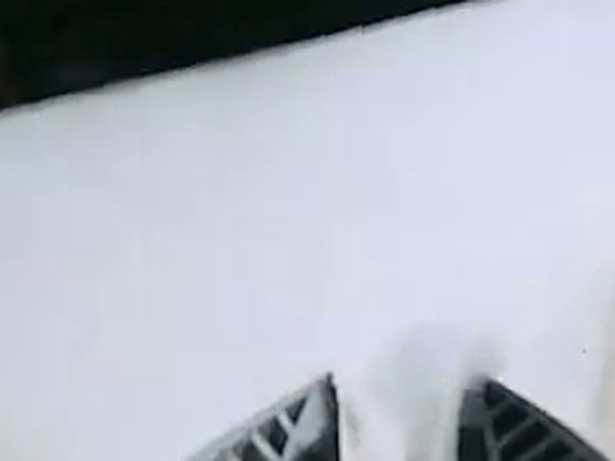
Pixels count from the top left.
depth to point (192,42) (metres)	0.660
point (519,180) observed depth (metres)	0.381
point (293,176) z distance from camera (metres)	0.396
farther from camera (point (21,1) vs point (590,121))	point (21,1)
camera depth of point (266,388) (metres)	0.358
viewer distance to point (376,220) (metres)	0.383
